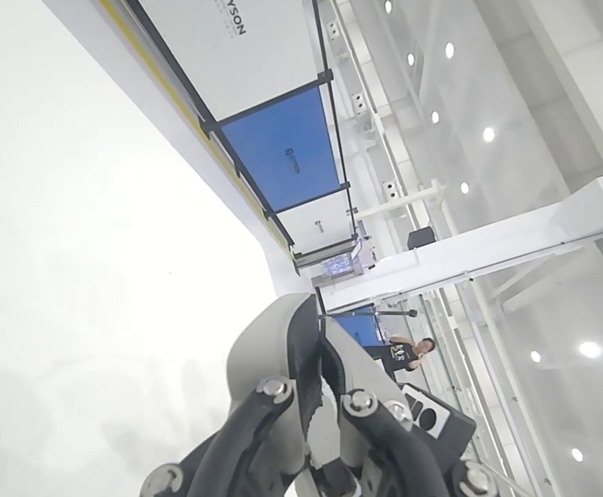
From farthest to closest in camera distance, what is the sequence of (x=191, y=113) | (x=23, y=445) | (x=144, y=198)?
(x=191, y=113)
(x=144, y=198)
(x=23, y=445)

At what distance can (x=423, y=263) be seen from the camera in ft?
8.74

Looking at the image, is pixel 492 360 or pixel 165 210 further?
pixel 492 360

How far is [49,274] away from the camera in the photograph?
0.717ft

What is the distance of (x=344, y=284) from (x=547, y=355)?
7.359 ft

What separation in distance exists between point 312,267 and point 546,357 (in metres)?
2.57

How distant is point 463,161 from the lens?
3.84 meters

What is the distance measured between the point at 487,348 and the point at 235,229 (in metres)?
4.35

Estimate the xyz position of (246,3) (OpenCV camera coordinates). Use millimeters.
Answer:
(-214, -956, 1473)

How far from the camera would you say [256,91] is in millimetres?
1773

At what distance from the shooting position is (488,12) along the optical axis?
3030 millimetres

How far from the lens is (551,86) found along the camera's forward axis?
2571 mm

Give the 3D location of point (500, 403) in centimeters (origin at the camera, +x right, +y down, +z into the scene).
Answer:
(257.7, 196.8, 390.2)

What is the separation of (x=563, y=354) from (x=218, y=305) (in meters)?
3.66

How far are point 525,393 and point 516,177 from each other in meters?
2.48

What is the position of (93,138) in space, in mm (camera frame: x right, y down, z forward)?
(-188, -98, 322)

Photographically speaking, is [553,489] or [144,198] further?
[553,489]

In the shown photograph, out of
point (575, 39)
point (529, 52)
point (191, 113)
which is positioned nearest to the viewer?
point (191, 113)

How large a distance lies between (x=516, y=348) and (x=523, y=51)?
291.5 centimetres

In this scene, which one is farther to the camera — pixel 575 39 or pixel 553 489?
pixel 553 489

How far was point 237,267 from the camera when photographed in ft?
1.96

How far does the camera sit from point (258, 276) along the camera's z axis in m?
0.70

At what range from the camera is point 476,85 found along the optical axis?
131.12 inches
